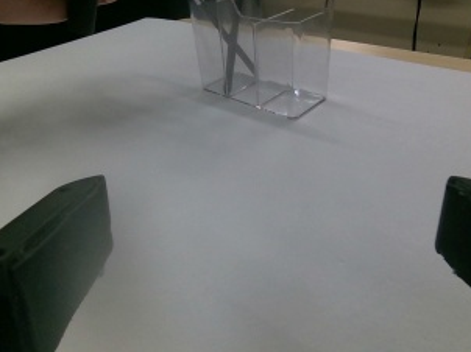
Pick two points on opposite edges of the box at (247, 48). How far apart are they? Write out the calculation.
Actual size ≈ 13.2 cm
Edges: (196, 45), (330, 53)
Size in pixels = √((330 − 196)² + (53 − 45)²) = 134 px
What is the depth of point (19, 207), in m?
0.238
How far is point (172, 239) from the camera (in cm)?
20.4
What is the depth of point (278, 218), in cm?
21.1
